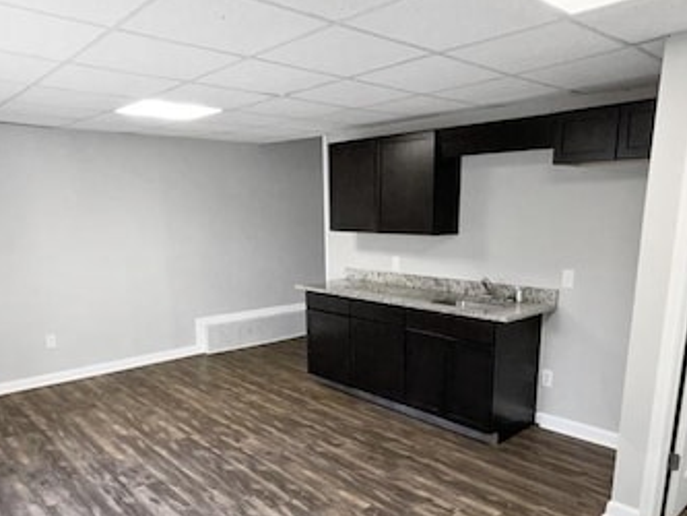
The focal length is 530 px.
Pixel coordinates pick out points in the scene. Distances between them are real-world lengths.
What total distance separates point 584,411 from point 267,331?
3959 mm

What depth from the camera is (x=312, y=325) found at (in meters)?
5.00

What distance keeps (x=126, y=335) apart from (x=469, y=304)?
3.60 meters

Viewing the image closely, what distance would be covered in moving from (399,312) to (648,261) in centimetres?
198

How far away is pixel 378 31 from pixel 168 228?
4021 mm

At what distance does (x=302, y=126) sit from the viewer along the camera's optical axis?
5.00 m

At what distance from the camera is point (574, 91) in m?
3.50

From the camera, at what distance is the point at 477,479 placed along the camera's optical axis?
120 inches

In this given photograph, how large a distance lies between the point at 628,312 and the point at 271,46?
8.87ft

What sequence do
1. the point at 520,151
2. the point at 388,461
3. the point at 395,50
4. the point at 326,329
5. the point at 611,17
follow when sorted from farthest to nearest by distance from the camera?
the point at 326,329, the point at 520,151, the point at 388,461, the point at 395,50, the point at 611,17

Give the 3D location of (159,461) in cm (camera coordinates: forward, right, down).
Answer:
(340, -122, 138)

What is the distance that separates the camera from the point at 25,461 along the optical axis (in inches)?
134

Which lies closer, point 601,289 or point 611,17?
point 611,17

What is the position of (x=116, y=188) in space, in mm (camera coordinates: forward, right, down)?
(5412, -2210, -618)

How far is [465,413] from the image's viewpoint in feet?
12.1

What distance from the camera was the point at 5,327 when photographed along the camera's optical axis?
15.7 feet

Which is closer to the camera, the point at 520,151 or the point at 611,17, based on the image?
the point at 611,17

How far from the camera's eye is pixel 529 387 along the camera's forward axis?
3823 mm

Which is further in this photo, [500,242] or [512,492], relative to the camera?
[500,242]

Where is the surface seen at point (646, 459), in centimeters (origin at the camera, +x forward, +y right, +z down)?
(250, 155, 103)

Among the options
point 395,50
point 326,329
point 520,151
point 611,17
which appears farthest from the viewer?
point 326,329

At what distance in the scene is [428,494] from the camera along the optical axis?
290 centimetres

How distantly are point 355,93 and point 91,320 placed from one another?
3.53 m
